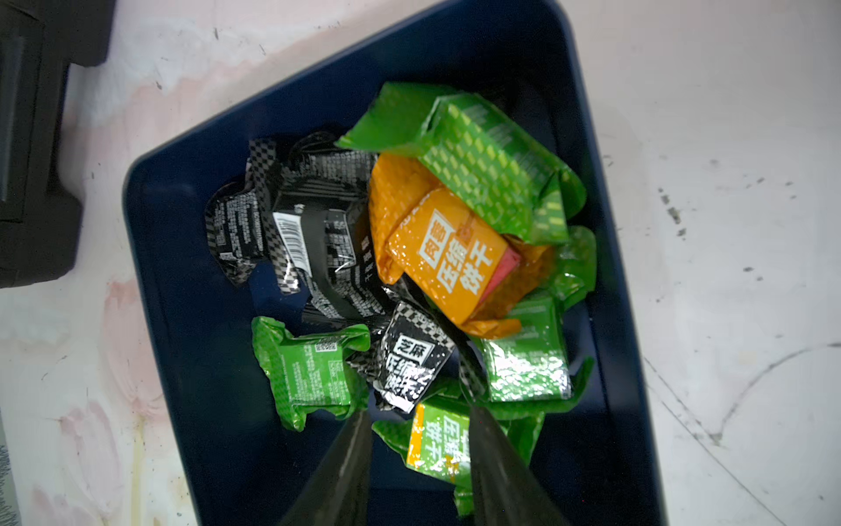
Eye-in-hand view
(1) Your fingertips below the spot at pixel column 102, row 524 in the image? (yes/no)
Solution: no
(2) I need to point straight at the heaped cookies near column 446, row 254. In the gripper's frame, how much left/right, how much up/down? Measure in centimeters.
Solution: 1.0 centimeters right, 4.3 centimeters up
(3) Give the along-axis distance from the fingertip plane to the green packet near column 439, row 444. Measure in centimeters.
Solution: 2.0 centimeters
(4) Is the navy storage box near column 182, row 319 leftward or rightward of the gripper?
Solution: left
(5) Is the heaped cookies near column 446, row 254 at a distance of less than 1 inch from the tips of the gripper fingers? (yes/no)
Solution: no
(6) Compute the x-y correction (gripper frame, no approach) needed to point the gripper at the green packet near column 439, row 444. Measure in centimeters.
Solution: 1.0 centimeters right, 4.0 centimeters down
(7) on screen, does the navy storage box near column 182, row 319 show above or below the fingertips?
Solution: above
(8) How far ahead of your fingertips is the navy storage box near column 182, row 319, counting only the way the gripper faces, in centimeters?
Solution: 5.2 centimeters
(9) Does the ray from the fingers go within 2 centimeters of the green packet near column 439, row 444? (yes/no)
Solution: no
